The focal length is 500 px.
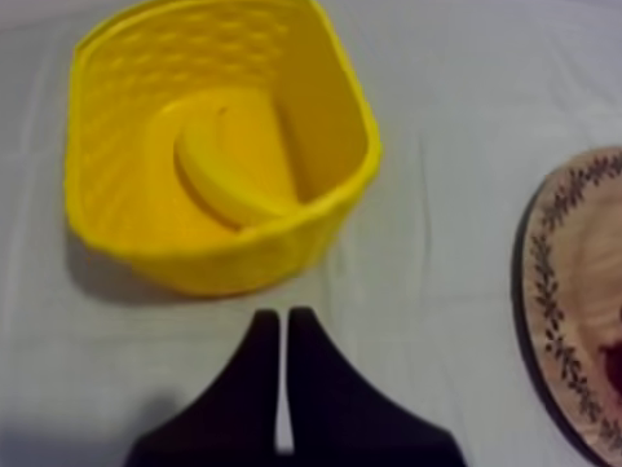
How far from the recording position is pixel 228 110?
0.437m

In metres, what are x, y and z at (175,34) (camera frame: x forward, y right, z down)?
(0.379, -0.110, -0.165)

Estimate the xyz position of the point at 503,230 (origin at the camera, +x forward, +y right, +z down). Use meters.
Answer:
(0.397, 0.161, -0.002)

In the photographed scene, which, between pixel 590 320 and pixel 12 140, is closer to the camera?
pixel 590 320

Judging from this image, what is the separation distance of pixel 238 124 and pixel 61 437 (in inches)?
11.69

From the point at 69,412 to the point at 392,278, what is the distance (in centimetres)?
26.1

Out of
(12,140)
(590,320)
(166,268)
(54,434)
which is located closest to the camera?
(166,268)

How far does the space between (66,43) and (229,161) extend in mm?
278

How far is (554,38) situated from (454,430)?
47.1 cm

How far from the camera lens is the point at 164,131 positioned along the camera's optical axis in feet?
1.380

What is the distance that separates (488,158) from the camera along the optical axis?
17.06 inches

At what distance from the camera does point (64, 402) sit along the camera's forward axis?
1.040 feet

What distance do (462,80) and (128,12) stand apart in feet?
1.075

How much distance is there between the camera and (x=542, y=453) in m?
0.308

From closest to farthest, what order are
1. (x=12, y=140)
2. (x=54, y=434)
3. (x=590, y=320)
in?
(x=54, y=434) → (x=590, y=320) → (x=12, y=140)

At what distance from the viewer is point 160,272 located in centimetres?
28.0

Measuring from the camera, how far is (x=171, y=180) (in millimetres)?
400

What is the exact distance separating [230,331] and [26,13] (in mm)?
486

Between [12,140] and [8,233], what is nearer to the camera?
[8,233]

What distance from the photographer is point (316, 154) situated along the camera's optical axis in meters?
0.389

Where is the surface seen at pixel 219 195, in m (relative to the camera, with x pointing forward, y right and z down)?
(0.374, -0.069, -0.028)

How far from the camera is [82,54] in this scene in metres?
0.329
